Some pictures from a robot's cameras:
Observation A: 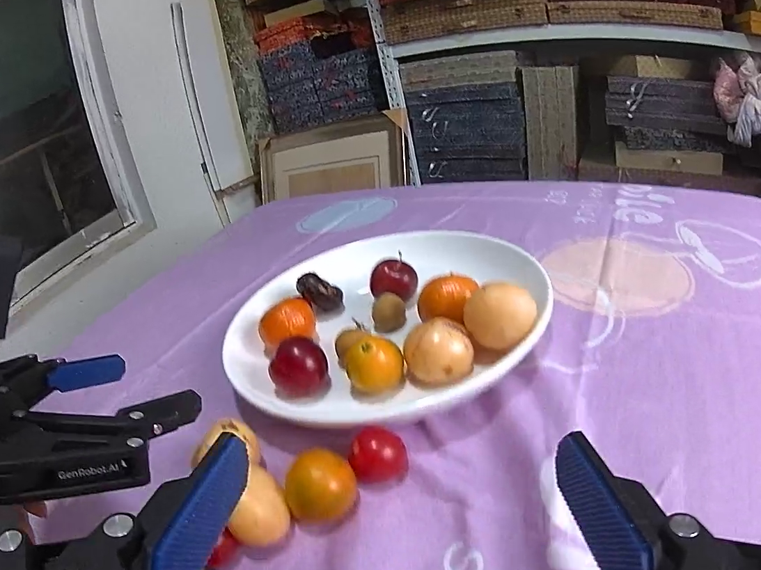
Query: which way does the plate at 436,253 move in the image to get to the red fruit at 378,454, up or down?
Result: Down.
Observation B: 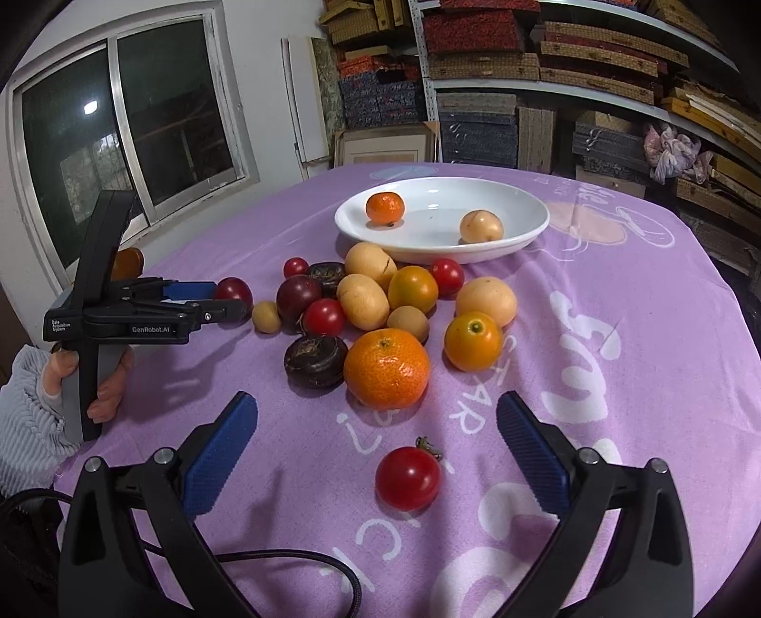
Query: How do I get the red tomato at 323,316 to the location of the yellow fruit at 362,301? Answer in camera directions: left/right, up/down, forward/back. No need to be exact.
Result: Right 1 in, up 0 in and back 0 in.
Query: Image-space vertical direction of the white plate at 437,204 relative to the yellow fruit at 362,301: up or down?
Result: Up.
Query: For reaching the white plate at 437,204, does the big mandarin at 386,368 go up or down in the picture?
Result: Up.
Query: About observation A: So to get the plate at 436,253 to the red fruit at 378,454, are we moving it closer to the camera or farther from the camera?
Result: Closer.
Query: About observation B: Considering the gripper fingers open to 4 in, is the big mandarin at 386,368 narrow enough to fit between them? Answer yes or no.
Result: Yes.
